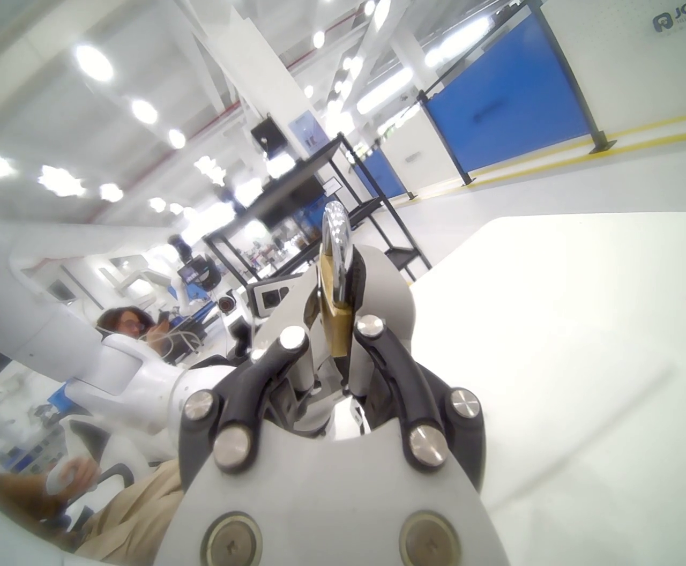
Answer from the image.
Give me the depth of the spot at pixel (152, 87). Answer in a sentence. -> Looking through the camera, the spot at pixel (152, 87) is about 3.0 meters away.
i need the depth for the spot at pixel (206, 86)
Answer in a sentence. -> Looking through the camera, the spot at pixel (206, 86) is about 3.5 meters away.
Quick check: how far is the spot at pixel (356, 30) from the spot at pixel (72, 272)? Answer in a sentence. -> Going straight from the spot at pixel (356, 30) to the spot at pixel (72, 272) covers 5.9 meters.
